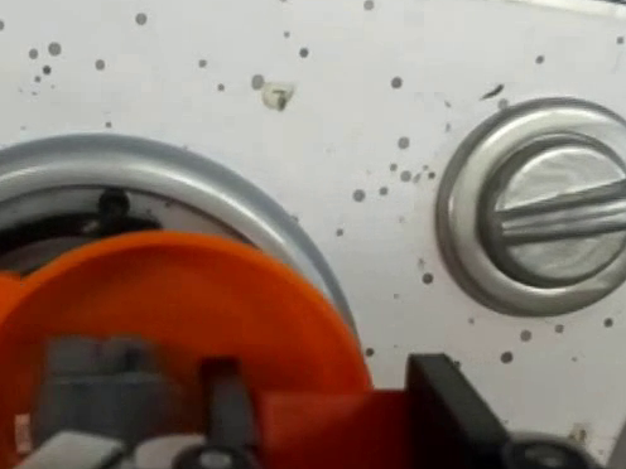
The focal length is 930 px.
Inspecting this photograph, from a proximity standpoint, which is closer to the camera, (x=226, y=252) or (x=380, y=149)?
(x=226, y=252)

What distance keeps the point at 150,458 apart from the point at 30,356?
43mm

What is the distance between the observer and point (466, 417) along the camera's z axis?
13.9 cm

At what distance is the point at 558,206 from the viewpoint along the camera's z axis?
0.748 feet

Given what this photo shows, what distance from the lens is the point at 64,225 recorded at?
21.2 cm

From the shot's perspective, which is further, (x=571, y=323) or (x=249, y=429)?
(x=571, y=323)

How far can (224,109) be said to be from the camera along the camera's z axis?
8.86 inches

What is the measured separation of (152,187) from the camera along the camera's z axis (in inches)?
8.43

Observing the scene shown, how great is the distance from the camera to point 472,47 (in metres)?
0.233

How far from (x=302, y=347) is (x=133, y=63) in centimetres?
8.5

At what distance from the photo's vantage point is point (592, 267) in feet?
0.766

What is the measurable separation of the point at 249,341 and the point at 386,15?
91 mm

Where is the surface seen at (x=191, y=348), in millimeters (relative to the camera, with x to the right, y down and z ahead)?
(-24, 23, 181)

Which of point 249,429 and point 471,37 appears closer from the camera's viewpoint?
point 249,429

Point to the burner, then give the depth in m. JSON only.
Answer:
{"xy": [118, 160], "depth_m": 0.214}

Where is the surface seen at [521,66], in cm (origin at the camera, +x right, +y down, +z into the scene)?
(4.9, -4.0, 23.6)

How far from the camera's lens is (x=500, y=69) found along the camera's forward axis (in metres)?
0.235

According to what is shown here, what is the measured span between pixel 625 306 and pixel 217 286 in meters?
0.118

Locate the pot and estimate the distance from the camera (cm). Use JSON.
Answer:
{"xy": [196, 294], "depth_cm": 17.9}
